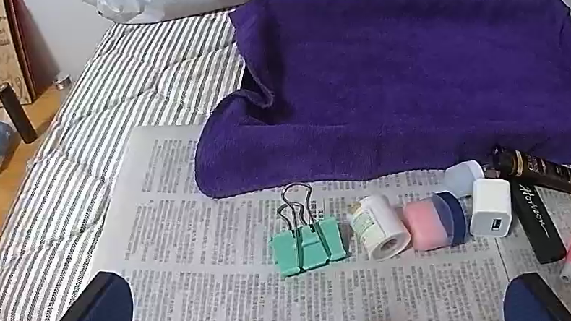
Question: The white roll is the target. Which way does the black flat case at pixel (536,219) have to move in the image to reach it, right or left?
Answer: left

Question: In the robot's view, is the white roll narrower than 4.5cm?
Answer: yes

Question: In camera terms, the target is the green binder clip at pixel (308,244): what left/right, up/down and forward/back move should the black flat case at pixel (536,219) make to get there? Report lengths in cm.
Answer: 15.1cm left, 1.1cm down and 0.6cm back

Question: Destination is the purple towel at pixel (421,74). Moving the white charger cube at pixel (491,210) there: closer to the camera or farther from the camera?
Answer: farther

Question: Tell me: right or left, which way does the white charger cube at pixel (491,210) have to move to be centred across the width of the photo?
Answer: left

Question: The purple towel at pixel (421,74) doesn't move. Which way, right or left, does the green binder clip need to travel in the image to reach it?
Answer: right

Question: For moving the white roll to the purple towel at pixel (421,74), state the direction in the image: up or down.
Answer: up

